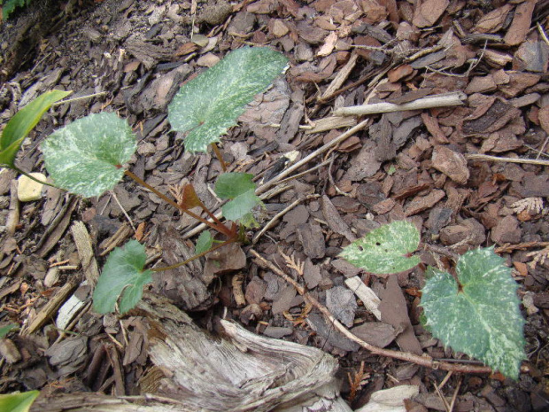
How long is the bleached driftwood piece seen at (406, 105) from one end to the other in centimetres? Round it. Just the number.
12

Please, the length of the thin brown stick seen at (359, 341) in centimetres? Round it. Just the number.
20

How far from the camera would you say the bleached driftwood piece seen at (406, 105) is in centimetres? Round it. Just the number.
49

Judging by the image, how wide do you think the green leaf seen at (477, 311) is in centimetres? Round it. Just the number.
8

